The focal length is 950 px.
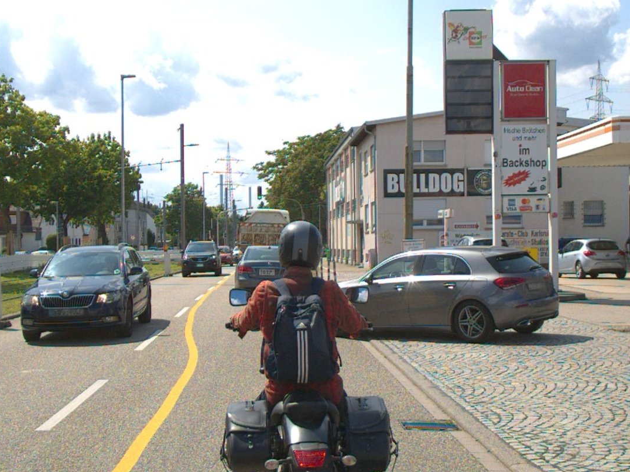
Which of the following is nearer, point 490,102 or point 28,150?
point 490,102

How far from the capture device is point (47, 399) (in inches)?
376

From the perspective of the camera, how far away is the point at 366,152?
2203 inches

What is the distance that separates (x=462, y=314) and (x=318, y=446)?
1031 cm

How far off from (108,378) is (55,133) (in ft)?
166

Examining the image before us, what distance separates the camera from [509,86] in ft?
84.7

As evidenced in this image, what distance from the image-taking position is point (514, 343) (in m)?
14.1

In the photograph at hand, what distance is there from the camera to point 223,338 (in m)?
15.4

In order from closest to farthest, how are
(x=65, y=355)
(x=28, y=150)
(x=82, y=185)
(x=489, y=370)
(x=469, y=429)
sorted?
(x=469, y=429), (x=489, y=370), (x=65, y=355), (x=28, y=150), (x=82, y=185)

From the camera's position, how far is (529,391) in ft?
31.7

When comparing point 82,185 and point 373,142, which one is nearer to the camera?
point 373,142

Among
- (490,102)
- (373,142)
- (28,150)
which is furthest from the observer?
(28,150)

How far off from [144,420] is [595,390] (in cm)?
448

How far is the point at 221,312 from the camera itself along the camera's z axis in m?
21.3

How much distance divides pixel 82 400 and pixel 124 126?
3326cm

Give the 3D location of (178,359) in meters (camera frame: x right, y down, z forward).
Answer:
(-1.84, 1.60, 12.69)

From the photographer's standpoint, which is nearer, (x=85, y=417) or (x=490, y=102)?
(x=85, y=417)

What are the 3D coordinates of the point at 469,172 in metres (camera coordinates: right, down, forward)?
(8.12, -3.17, 50.00)

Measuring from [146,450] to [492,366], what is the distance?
19.1 feet

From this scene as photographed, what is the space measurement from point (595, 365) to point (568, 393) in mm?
1947

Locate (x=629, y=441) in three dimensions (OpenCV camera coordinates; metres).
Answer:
(2.40, 1.50, 7.26)

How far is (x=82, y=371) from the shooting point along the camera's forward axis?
38.3ft

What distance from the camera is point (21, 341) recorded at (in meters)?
15.6
